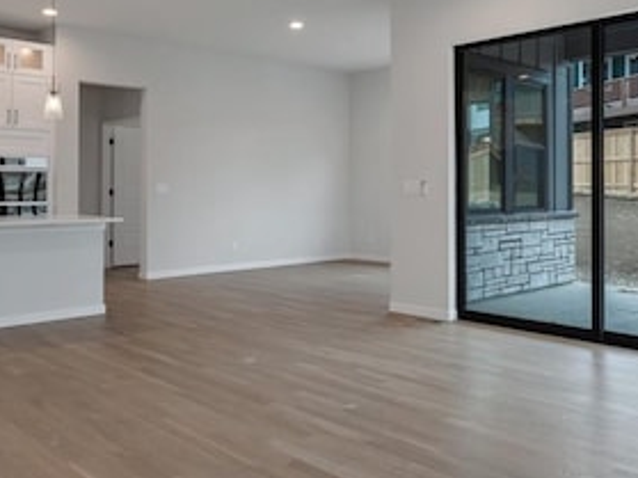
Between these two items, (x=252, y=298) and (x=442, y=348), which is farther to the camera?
(x=252, y=298)

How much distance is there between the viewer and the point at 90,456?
9.81 ft

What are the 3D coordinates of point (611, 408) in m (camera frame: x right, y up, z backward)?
(1.56, -0.89, -3.69)

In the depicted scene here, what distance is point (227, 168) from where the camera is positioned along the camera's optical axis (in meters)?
9.17

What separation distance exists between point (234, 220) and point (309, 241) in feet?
4.88

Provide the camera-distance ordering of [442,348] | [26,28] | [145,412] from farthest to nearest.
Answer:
[26,28], [442,348], [145,412]

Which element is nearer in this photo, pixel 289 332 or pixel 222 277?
pixel 289 332

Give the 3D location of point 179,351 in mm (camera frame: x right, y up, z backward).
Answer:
(-1030, -798, -4816)

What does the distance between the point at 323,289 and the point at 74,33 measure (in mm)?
4248

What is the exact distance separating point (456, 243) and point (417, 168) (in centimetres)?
77

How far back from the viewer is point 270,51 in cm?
896

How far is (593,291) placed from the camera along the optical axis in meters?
5.16

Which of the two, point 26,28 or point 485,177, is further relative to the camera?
point 26,28

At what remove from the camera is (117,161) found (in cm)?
934

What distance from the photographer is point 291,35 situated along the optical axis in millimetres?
7978

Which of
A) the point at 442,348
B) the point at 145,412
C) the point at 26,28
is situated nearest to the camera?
the point at 145,412

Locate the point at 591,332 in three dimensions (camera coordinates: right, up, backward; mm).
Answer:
(2054, -686, -5163)

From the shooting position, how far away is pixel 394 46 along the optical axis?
6104 mm

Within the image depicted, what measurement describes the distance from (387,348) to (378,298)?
7.08 feet

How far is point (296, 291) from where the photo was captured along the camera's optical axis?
24.5 ft

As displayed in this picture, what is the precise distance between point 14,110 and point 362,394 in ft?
17.5

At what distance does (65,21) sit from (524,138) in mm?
5232

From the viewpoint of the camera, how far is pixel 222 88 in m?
9.00
